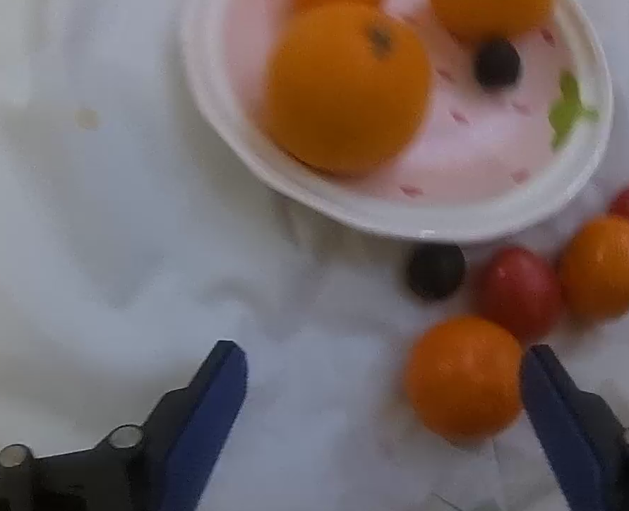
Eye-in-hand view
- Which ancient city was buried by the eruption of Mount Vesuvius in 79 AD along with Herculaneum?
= Pompeii was buried along with Herculaneum.
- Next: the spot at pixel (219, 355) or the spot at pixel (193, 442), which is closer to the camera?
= spot at pixel (193, 442)
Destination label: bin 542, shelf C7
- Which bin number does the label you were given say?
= Bin 542.
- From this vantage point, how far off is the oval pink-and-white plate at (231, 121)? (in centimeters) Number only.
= 14.7
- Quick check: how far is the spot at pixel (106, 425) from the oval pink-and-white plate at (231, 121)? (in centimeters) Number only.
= 12.0
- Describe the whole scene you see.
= A dish with a pink inside and a white rim sits on a pale, wrinkled surface, holding orange fruit and a small dark round item. More orange fruit, reddish round items and another dark round item lie just outside it. Two dark gripper fingers with blue inner faces reach in from the bottom of the view.
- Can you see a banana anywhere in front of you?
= No, there is no banana in view.
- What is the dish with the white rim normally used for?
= It is normally used for holding or serving food.
